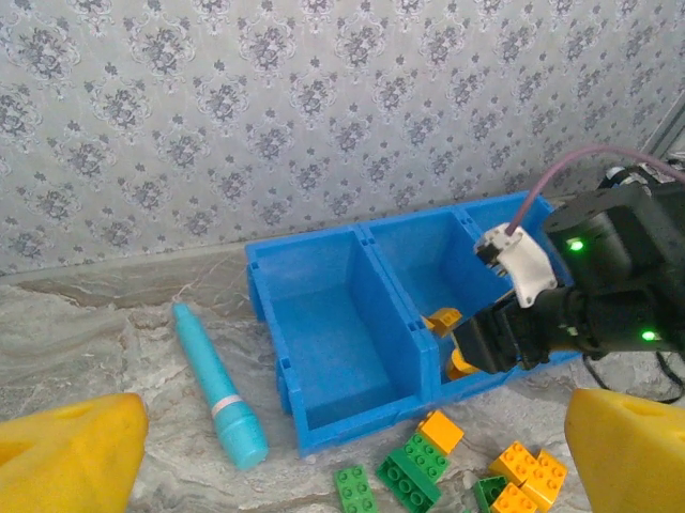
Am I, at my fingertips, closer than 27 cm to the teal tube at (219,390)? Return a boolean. false
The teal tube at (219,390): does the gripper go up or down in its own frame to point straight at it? down
